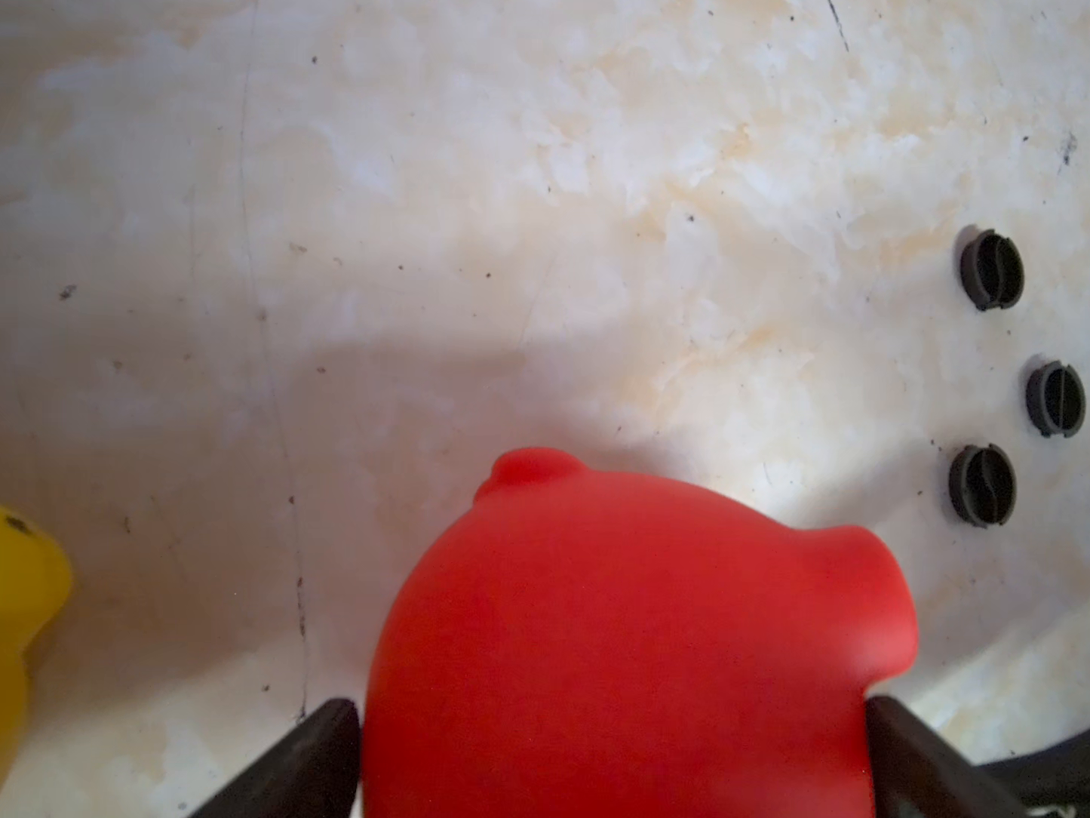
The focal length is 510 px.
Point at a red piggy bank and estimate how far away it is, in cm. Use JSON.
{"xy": [634, 648], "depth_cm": 7.5}
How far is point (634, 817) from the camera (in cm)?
6.8
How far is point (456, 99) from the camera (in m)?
0.164
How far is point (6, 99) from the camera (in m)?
0.126
